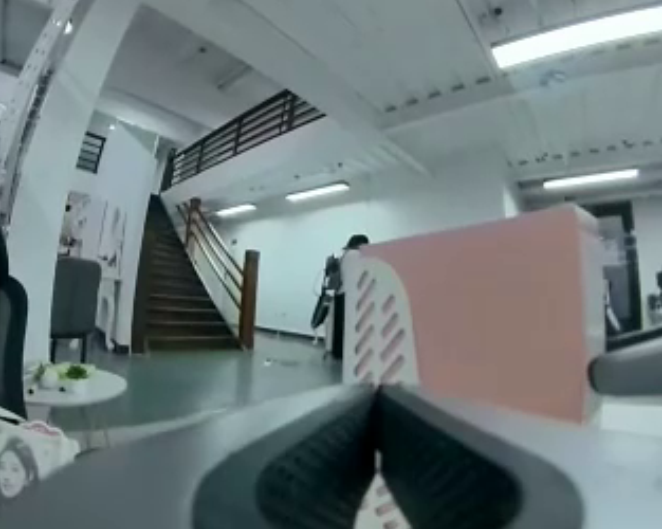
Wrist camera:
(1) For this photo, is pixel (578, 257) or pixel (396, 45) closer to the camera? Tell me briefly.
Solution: Pixel (578, 257) is nearer.
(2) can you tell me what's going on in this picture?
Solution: it's a gripper's view of a bright indoor space with white walls, a staircase up to a railed upper level, and some furniture around.
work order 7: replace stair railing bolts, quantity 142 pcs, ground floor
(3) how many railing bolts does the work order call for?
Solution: it calls for 142 pcs.
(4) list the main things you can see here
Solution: staircase, railing, chairs, small round table, plants, ceiling lights, gripper
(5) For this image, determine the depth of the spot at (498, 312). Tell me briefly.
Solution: That's 0.22 m.
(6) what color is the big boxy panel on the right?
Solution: it's a soft pink.
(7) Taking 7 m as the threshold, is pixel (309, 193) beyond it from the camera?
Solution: no
